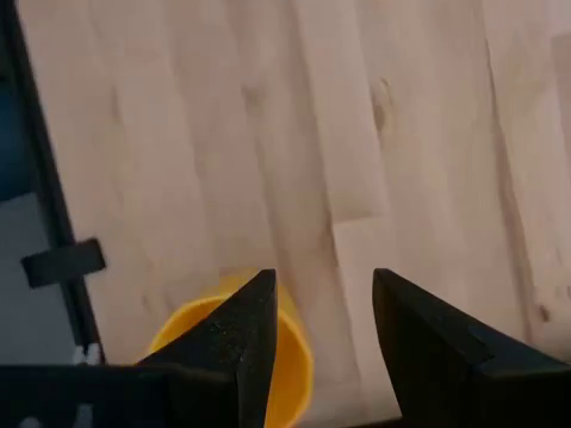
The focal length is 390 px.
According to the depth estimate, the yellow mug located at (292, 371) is 209 millimetres from the camera.
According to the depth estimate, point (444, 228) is 293 millimetres from the camera.
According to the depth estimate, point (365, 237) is 295 millimetres from the camera.
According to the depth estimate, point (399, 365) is 86 millimetres from the camera.
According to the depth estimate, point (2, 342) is 912 millimetres from the camera.
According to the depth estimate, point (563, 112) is 285 millimetres from the camera.
